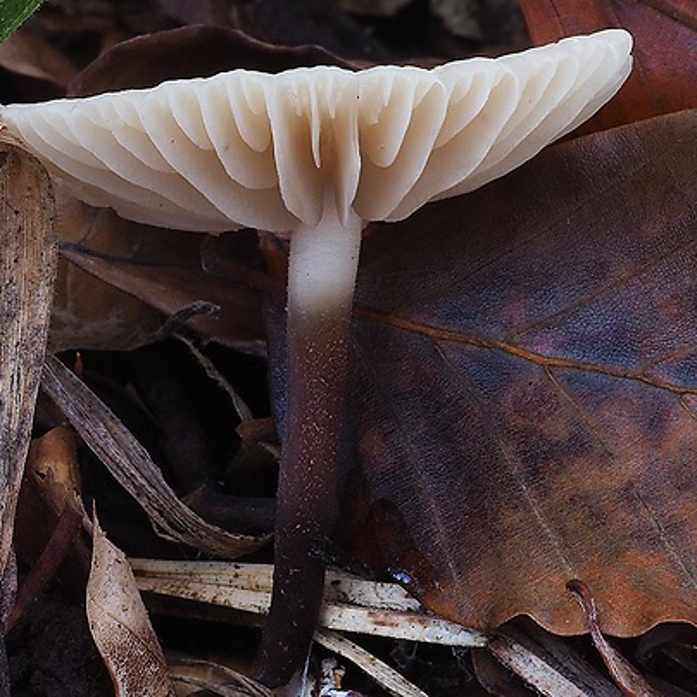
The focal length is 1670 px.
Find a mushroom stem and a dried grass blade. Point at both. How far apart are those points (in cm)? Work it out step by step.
Mushroom stem: pixel (311, 433), depth: about 12.8 cm
Dried grass blade: pixel (137, 466), depth: about 12.9 cm
Offset in the image plane: about 1.4 cm
Depth offset = 12.9 - 12.8 = 0.1 cm
Total distance = sqrt(offset in the image plane^2 + depth offset^2) = sqrt(1.4^2 + 0.1^2) = 1.4 cm
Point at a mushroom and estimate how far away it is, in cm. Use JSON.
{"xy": [321, 206], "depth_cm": 12.6}
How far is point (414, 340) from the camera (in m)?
0.13
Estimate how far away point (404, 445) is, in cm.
13.0
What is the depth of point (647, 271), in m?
0.13
